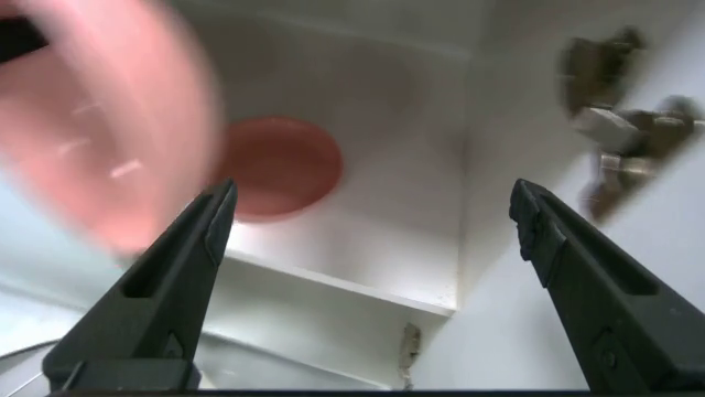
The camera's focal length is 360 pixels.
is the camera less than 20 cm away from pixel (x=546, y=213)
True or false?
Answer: true
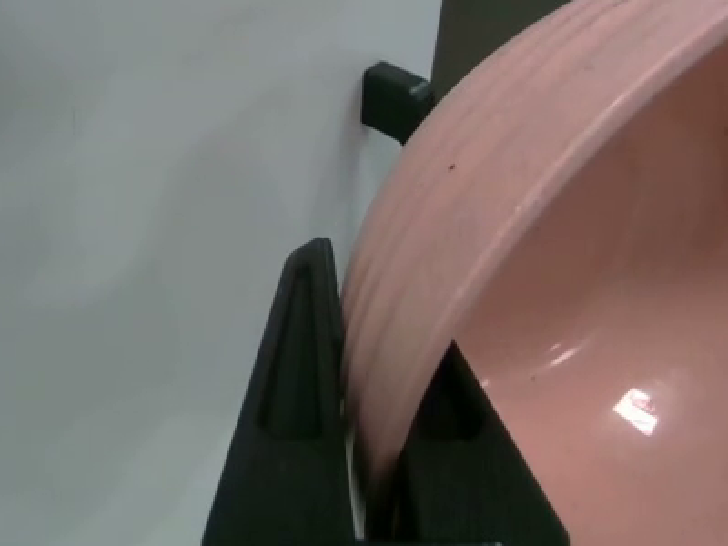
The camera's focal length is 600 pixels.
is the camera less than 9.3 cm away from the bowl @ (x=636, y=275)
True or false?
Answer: false
